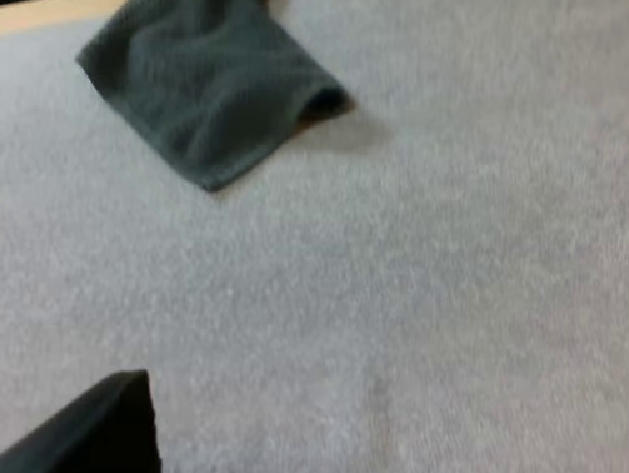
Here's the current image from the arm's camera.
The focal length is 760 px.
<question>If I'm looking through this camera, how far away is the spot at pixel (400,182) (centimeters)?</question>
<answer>38.1</answer>
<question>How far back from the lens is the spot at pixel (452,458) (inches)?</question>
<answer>11.5</answer>
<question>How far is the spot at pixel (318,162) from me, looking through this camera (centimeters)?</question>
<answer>40.1</answer>
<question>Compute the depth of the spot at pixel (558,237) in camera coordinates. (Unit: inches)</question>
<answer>13.4</answer>
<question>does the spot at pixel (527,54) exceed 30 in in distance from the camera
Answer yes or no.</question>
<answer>No</answer>
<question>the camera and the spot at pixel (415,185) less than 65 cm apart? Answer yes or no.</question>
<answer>Yes</answer>
